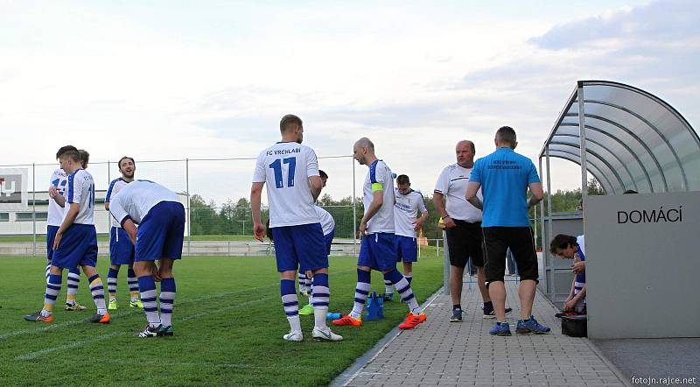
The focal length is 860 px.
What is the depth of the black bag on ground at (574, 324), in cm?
764.1
